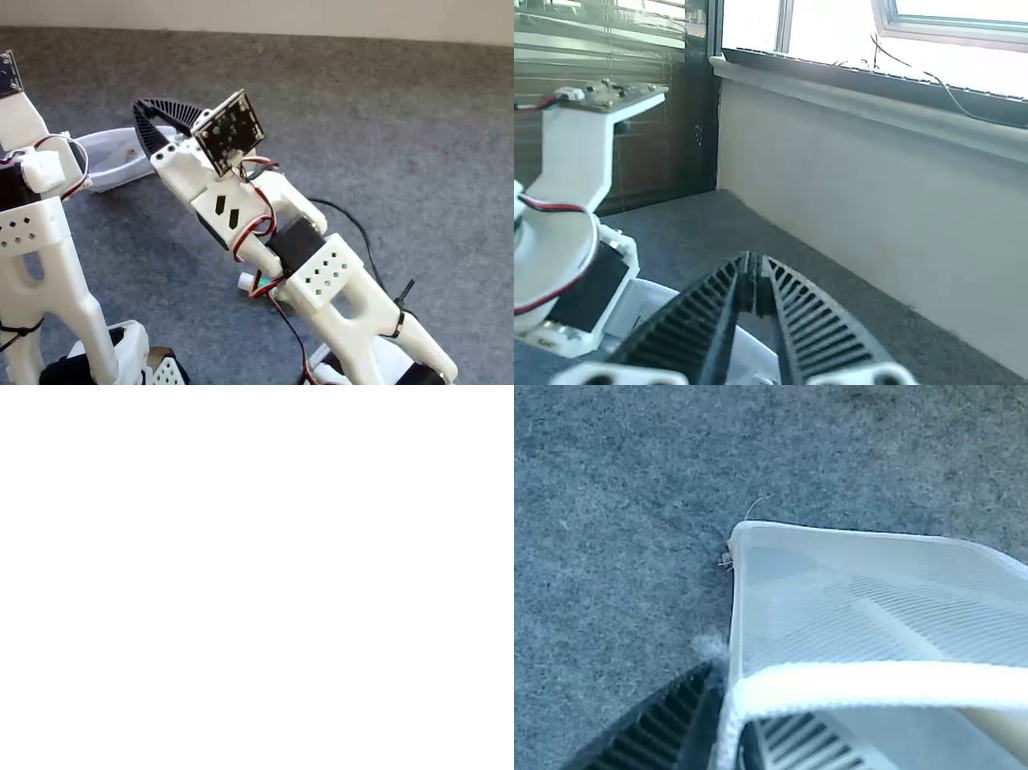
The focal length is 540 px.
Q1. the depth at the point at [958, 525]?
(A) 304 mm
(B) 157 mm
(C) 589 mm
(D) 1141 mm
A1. (A) 304 mm

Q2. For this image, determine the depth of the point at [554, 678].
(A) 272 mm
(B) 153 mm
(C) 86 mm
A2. (A) 272 mm

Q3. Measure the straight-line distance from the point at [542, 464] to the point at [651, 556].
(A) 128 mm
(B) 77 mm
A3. (B) 77 mm

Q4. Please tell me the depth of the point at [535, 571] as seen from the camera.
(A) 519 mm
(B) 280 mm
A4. (B) 280 mm

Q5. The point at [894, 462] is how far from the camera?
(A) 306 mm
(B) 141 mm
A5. (A) 306 mm

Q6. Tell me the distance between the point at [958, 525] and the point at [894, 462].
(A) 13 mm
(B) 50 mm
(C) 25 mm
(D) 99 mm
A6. (B) 50 mm

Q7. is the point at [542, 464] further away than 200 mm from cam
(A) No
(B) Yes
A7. (B) Yes

